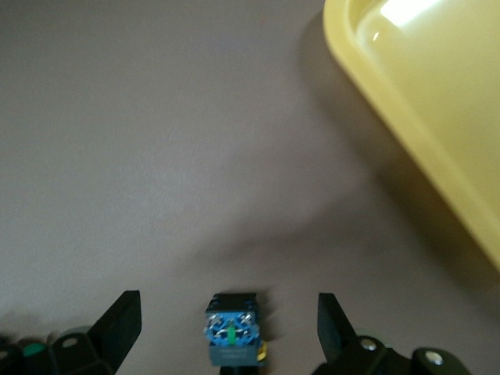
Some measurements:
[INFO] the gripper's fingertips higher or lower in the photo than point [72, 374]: higher
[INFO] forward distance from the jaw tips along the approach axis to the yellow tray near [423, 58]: 0.049m
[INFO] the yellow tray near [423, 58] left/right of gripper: right
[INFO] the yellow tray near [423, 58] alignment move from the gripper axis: 0.124m to the right / 0.141m up
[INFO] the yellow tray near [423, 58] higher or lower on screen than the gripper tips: higher
